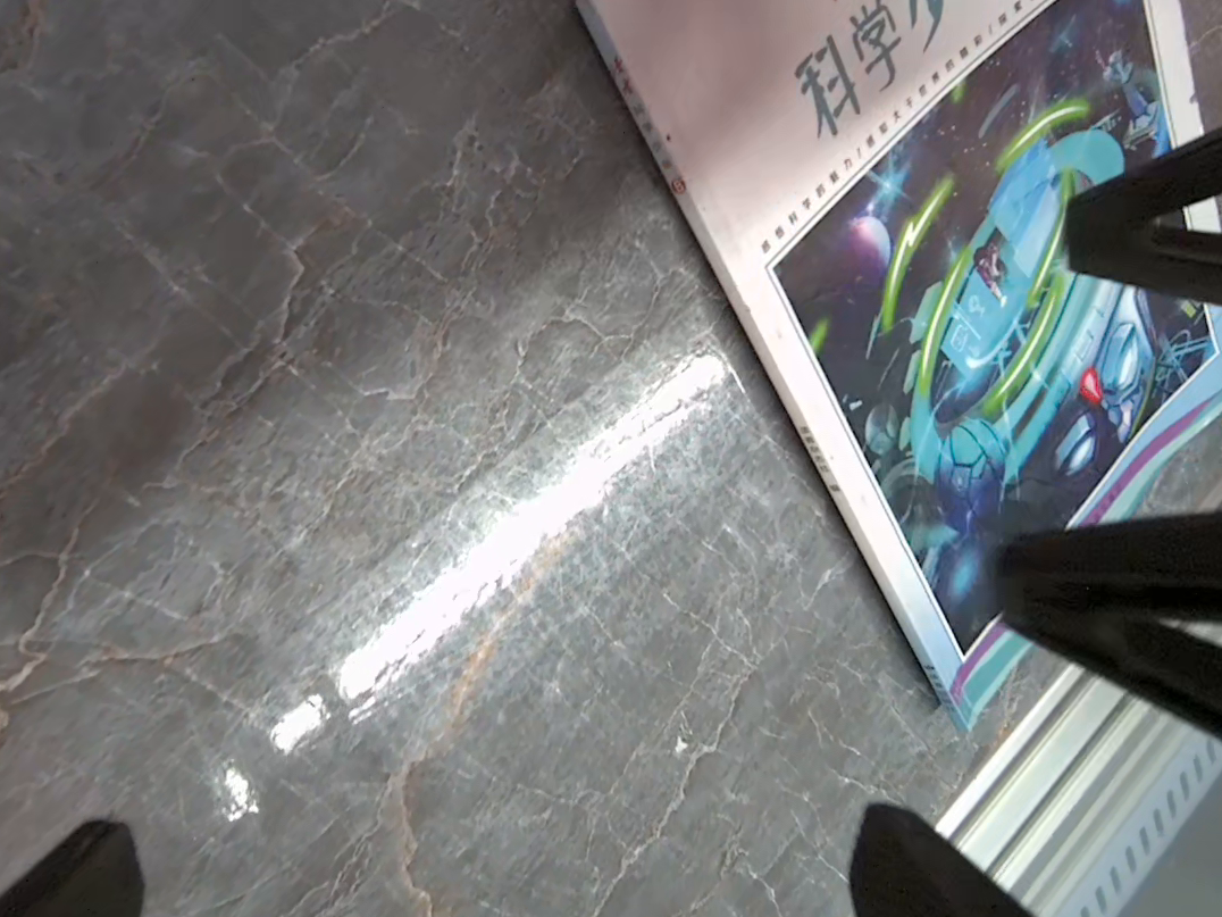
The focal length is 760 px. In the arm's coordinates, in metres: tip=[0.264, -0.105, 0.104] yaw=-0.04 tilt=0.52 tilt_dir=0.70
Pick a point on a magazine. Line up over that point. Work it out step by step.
Magazine: pixel (923, 155)
Where the gripper would land: (345, 592)
Error right in the image: about 0.179 m
Error up in the image: about 0.105 m
Image right, in the arm's axes = (cos(yaw), sin(yaw)) = (cos(-0.04), sin(-0.04)) = (0.999, -0.040)
Image up, in the arm's axes = (-sin(yaw), cos(yaw)) = (0.040, 0.999)
Move = error right * image right + error up * image up = 0.179 * (0.999, -0.040) + 0.105 * (0.040, 0.999) = (0.183, 0.098) m
New position = tip + move = (0.264, -0.105) + (0.183, 0.098) = (0.447, -0.007) m
Length of the move = sqrt(0.183^2 + 0.098^2) = 0.208 m
Lined up before moving (within 0.02 m)? 0.208 >= 0.02, so no
